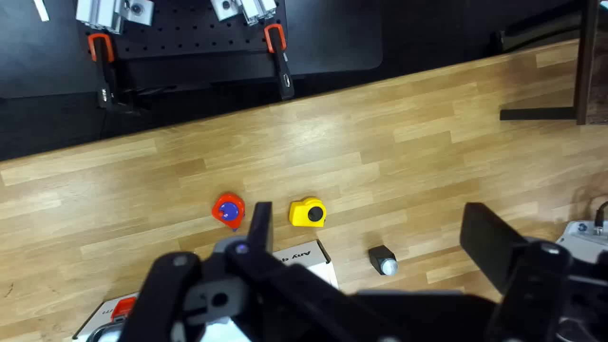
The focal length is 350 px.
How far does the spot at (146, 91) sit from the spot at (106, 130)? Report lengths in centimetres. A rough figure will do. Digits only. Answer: 78
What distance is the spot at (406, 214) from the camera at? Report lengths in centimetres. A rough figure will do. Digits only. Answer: 70
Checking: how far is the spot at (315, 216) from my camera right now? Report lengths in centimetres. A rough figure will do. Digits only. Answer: 64
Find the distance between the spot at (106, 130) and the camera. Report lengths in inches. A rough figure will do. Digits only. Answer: 50
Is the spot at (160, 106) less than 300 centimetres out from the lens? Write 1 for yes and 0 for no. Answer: 1
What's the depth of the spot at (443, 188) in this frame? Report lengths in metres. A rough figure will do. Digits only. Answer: 0.70
